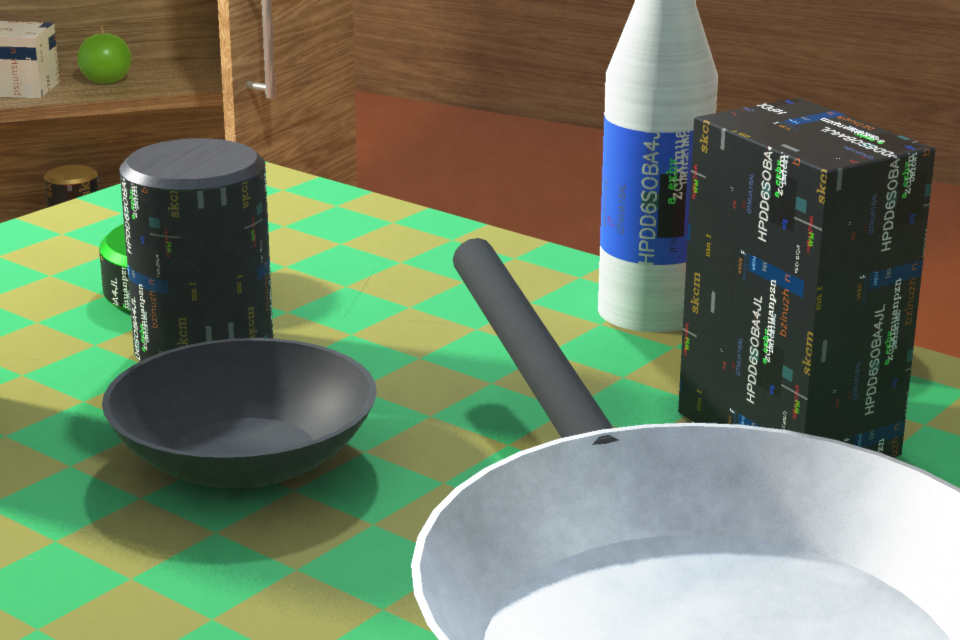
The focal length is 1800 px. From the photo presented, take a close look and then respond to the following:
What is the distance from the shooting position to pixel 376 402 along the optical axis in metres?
0.910

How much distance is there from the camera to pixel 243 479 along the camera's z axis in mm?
800

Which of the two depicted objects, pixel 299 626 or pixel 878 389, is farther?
pixel 878 389

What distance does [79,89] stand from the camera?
2.177 m

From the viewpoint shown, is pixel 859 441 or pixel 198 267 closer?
pixel 859 441

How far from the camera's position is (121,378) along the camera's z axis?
0.856 m

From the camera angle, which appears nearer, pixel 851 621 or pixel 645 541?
pixel 851 621

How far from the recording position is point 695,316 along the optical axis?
2.856 ft

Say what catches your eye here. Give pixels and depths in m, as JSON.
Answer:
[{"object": "box", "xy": [803, 273], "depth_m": 0.794}, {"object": "bowl", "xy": [240, 409], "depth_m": 0.887}]

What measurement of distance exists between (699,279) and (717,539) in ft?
0.463

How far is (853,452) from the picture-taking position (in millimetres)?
769

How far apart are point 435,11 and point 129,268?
2.885m

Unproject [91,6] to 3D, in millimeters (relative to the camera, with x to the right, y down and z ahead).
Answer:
(-485, -391, 2241)

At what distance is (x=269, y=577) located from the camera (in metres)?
0.757

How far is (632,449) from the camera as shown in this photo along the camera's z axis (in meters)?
0.784

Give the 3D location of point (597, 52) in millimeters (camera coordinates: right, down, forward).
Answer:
(236, -537, 3603)

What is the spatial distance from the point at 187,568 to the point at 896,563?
0.298 metres

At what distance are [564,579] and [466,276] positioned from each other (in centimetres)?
20.3
